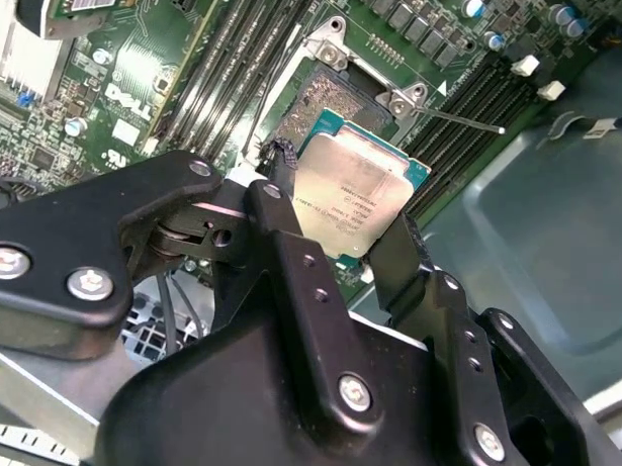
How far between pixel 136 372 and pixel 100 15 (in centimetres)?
17.6

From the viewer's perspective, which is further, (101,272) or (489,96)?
(489,96)

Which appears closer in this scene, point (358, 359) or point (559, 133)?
point (358, 359)

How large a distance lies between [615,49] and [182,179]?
224 mm

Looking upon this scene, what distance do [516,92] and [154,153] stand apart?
20.0cm

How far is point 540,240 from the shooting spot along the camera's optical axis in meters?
0.185

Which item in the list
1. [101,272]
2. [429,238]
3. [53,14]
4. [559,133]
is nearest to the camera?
[101,272]

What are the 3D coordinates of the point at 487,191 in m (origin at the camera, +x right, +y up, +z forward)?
(0.105, 0.025, 0.236)

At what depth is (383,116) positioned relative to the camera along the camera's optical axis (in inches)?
8.73

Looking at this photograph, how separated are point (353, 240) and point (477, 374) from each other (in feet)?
0.270

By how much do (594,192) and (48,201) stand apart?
0.654ft

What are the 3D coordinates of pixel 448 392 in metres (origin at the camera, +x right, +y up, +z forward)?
(0.027, -0.031, 0.078)

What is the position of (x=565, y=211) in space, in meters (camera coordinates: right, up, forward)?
(0.116, 0.010, 0.181)

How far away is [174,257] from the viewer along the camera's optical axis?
0.106 meters

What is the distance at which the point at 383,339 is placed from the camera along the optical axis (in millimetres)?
90

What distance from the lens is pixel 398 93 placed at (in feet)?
0.700

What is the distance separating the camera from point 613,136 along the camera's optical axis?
7.00 inches

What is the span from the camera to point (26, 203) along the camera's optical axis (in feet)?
0.226

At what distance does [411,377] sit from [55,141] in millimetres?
247

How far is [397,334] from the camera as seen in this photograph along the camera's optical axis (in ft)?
0.314

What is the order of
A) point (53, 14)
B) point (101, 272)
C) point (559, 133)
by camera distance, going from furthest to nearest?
1. point (559, 133)
2. point (53, 14)
3. point (101, 272)

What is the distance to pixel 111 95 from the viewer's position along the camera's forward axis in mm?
221

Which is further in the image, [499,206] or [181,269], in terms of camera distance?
[181,269]
